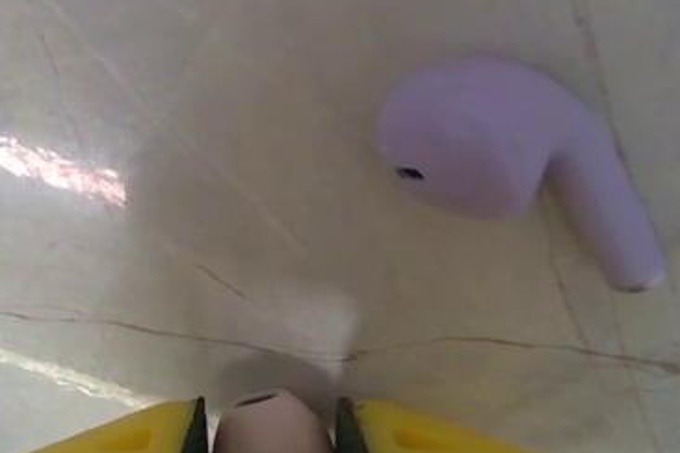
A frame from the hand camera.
Looking at this wrist camera image, in which direction, left or right, would the lilac earbud at (510, 153) have to be shifted to sit in line with the gripper?
Left
For the lilac earbud at (510, 153), the stationary target, which direction must the pale pink earbud at (270, 444) be moved horizontally in the image?
Right
Which way, up or down in the image, would the pale pink earbud at (270, 444) have to slide to end up at the lilac earbud at (510, 153)?
Up
